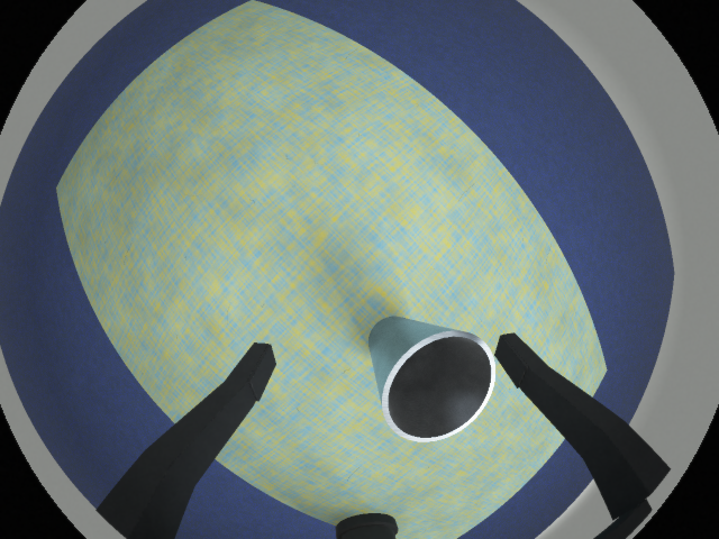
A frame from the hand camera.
<question>What depth would a depth sensor at the camera report for pixel (417, 207)?
A. 12.6 centimeters
B. 22.0 centimeters</question>
<answer>B</answer>
<question>In terms of distance to the camera, which is greater: the cup near (429, 377) or pixel (388, 204)?
A. pixel (388, 204)
B. the cup near (429, 377)</question>
<answer>A</answer>
<question>Estimate depth: pixel (584, 367).
A. 25.4 centimeters
B. 82.5 centimeters
C. 45.8 centimeters</question>
<answer>A</answer>
<question>Tell me how far into the scene pixel (167, 291) sits, measured from the camera.
A. 9.4 centimeters
B. 18.8 centimeters
C. 13.3 centimeters
D. 6.7 centimeters</question>
<answer>B</answer>
